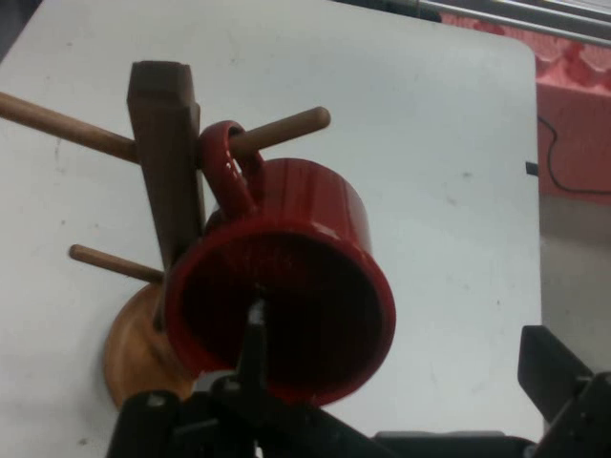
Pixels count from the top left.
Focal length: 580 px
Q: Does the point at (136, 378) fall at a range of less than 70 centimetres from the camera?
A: Yes.
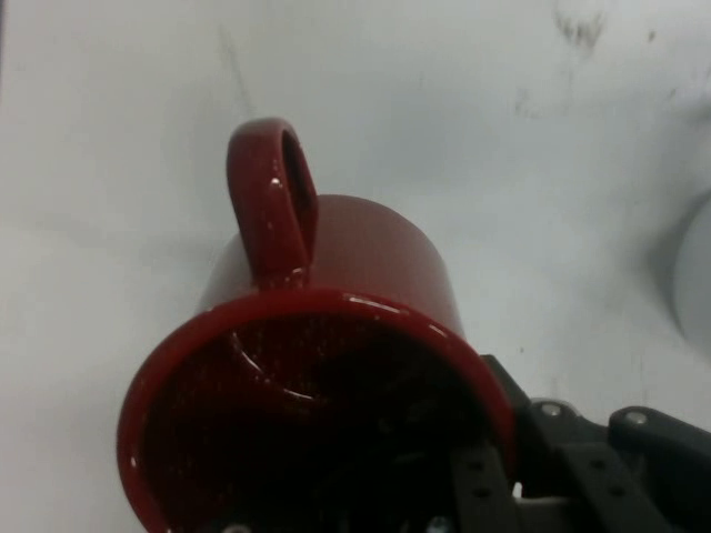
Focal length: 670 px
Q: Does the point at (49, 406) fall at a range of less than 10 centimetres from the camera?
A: No.
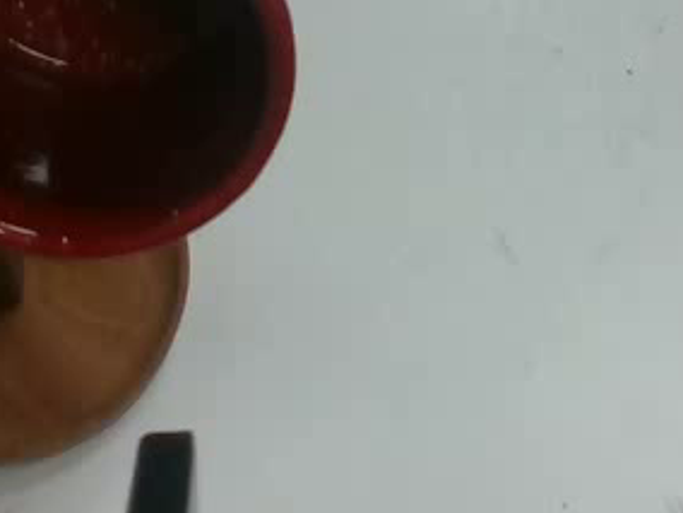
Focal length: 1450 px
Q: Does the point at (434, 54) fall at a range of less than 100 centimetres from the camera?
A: Yes.
